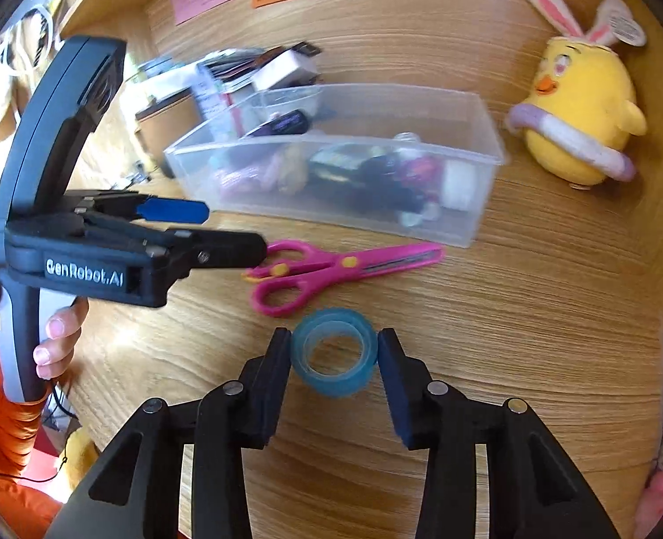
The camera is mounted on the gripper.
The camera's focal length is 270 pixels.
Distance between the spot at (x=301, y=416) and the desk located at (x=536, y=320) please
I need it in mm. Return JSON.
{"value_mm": 146}
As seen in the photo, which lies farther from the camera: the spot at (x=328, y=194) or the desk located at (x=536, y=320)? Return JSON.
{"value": "spot at (x=328, y=194)"}
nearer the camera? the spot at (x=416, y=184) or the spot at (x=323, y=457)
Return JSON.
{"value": "spot at (x=323, y=457)"}
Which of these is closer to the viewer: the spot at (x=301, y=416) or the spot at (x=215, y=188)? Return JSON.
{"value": "spot at (x=301, y=416)"}
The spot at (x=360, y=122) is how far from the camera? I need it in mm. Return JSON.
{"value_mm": 278}
